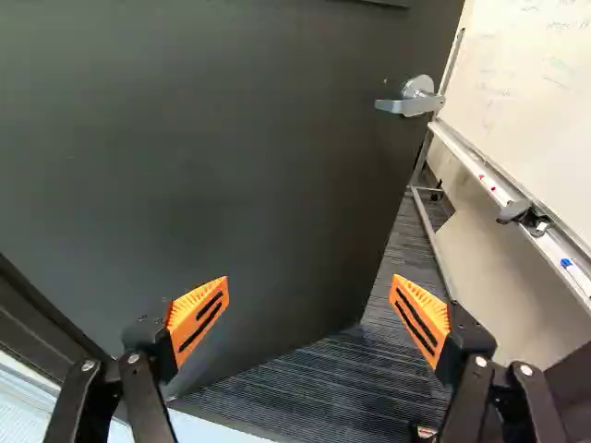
distance from the surface at column 368, row 15 to the surface at column 297, row 187 = 320 millimeters
which nearer the surface at column 510, row 153 or the surface at column 297, row 187 = the surface at column 297, row 187
farther from viewpoint the surface at column 504, row 153 vs the surface at column 61, row 225 = the surface at column 504, row 153
est. distance the surface at column 510, row 153 to the surface at column 61, row 225 = 1343 millimeters
true distance the surface at column 504, row 153 to the surface at column 202, row 155 = 1124 millimeters
the surface at column 52, row 212 range from camera = 344 millimeters
the surface at column 202, row 155 distance from lens = 382 millimeters
